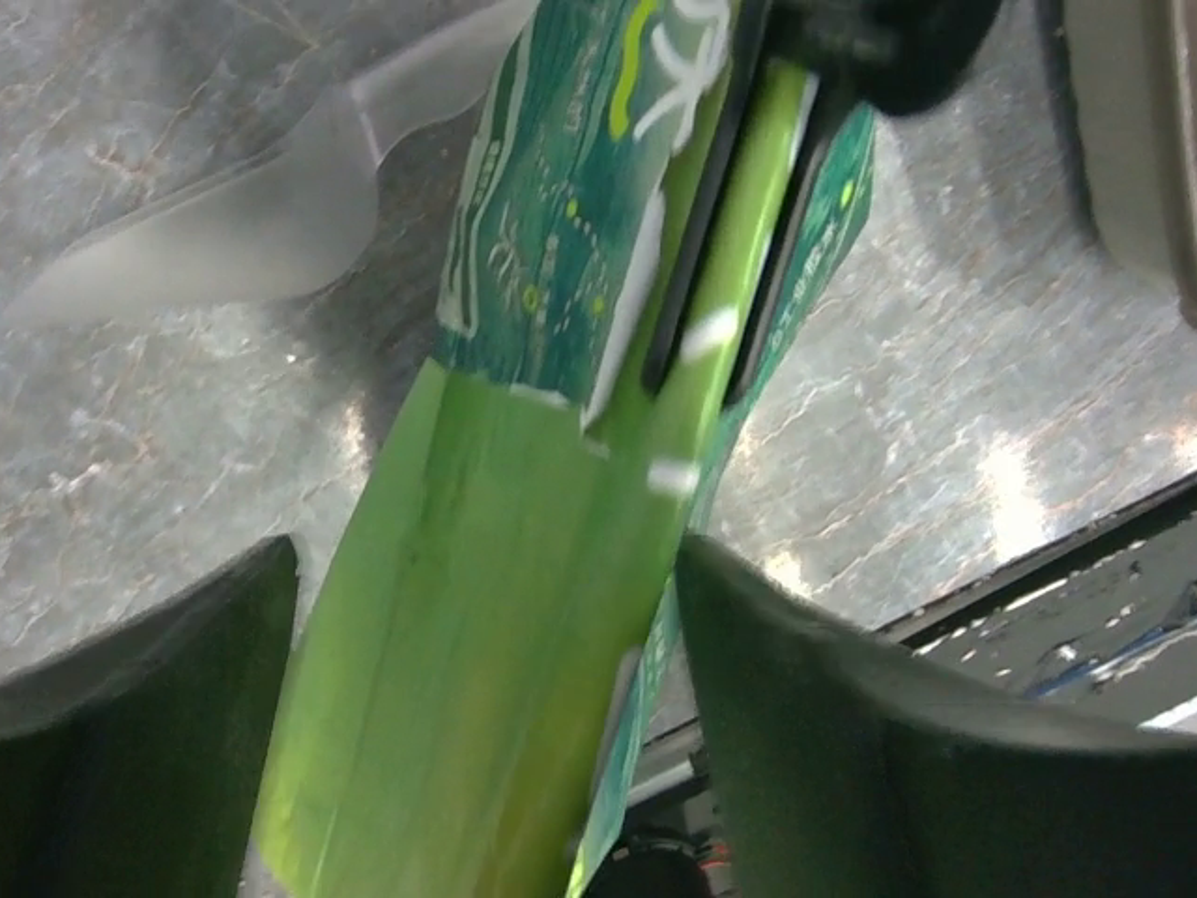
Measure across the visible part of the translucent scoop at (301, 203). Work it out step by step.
Real span ≈ 4.4 cm
Edges: (270, 152), (343, 272)
Span in the image = sqrt((343 - 270)^2 + (272 - 152)^2) = 140 px
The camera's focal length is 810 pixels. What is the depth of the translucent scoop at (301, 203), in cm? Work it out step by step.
Depth = focal length * real span / span in the image = 810 * 4.4 / 140 = 25.5 cm
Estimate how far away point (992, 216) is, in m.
0.31
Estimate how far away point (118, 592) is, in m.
0.30
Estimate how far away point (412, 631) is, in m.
0.15
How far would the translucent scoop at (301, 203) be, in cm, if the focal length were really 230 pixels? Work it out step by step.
Depth = focal length * real span / span in the image = 230 * 4.4 / 140 = 7.2 cm
